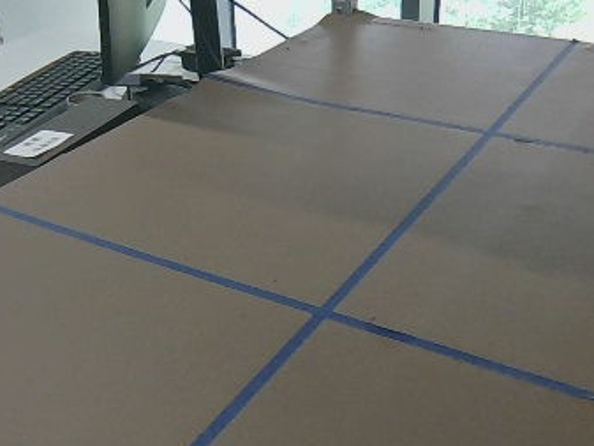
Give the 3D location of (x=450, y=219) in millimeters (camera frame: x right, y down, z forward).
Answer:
(142, -3, 759)

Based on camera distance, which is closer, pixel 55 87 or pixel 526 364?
pixel 526 364

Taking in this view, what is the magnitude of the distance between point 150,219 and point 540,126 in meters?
0.466

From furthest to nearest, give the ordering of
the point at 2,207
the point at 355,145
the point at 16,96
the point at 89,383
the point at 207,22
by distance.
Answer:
the point at 16,96 → the point at 207,22 → the point at 355,145 → the point at 2,207 → the point at 89,383

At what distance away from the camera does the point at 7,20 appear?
2.331 m

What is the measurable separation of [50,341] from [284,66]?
64.3 cm

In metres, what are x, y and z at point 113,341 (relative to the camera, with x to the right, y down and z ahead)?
(-0.137, 0.089, 0.612)

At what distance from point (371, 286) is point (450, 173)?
0.227 metres

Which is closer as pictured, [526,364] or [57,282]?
[526,364]

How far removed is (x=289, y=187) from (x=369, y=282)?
188 millimetres

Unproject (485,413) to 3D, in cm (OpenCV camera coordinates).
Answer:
(12.3, 12.4, 53.3)

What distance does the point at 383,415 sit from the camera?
0.534m

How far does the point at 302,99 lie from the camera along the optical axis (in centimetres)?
104.1

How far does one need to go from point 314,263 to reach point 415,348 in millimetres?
138

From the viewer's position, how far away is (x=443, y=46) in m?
1.212

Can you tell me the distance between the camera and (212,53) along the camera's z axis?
125.8 cm

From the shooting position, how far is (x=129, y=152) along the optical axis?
2.994ft

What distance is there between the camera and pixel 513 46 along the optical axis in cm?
120.3

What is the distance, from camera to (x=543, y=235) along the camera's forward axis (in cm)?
73.2

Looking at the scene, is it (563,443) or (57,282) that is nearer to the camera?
(563,443)

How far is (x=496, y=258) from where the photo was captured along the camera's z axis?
2.292 ft

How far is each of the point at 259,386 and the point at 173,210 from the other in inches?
10.91

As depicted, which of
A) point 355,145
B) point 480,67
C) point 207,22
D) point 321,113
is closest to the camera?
point 355,145
